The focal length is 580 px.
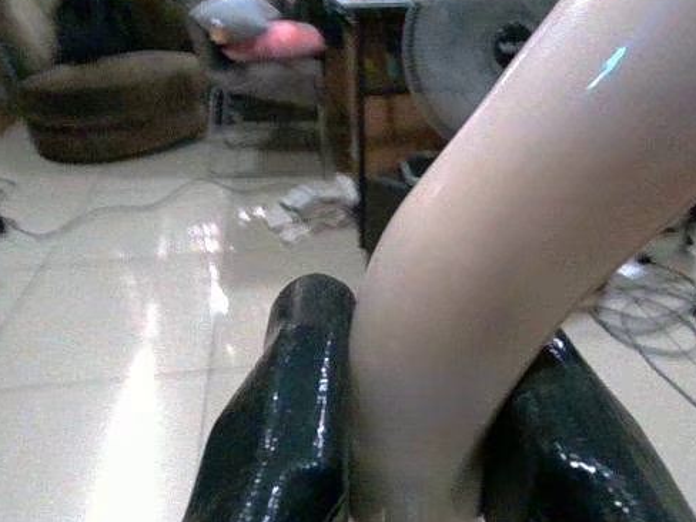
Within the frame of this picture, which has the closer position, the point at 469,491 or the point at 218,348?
the point at 469,491

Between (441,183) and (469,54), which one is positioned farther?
(469,54)

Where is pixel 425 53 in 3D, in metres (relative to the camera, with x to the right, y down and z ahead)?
(0.145, -0.385, 1.073)

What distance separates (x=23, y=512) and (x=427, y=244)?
3.489 feet

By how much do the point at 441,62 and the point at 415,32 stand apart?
73mm

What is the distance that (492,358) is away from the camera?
0.064 m

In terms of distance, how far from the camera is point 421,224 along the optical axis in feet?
0.213

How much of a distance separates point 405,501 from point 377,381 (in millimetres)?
17

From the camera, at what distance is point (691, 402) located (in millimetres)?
1040

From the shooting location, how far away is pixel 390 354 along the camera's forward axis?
0.067 meters

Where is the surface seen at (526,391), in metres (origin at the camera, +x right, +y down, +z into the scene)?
(0.020, 0.014, 0.062)

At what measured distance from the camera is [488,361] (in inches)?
2.54

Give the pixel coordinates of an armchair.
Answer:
[104, 69]

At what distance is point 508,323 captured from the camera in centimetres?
6.3

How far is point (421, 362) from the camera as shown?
0.065 meters

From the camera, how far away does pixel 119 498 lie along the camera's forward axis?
3.011 feet
